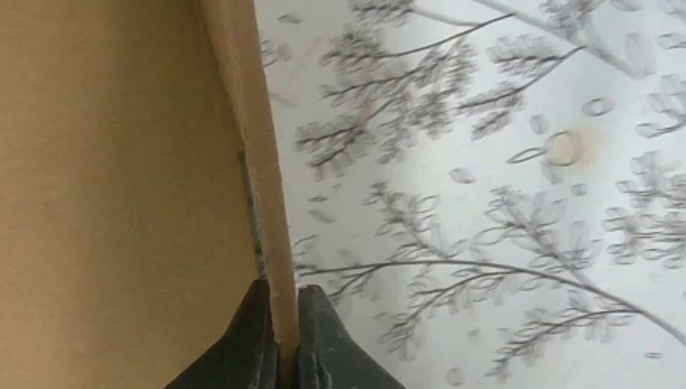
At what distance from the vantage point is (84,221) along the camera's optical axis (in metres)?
0.150

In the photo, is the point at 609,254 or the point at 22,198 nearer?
the point at 22,198

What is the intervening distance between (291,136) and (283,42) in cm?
2.3

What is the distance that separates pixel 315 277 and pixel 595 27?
9.6 centimetres

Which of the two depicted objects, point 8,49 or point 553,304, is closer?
point 8,49

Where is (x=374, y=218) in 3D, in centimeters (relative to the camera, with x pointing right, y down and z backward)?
(0.8, 0.6, -17.4)

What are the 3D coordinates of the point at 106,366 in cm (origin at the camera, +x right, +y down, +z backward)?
(-5.6, 4.1, -15.5)

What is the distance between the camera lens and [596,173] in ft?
0.598

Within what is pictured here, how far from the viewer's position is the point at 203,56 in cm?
15.2

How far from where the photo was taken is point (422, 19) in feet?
0.555

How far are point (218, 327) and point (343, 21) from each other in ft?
0.264

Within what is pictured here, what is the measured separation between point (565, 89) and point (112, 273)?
122 millimetres

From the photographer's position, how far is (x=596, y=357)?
189mm

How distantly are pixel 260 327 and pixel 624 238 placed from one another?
0.385ft

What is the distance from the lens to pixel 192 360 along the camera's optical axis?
15.9 centimetres

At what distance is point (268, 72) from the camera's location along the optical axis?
0.165m

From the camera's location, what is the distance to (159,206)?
0.502ft

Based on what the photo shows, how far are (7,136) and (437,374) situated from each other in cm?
12.4

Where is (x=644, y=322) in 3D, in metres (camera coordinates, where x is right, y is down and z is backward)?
(0.083, 0.036, -0.190)

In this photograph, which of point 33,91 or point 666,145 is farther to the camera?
point 666,145

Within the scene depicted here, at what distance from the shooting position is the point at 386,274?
177mm
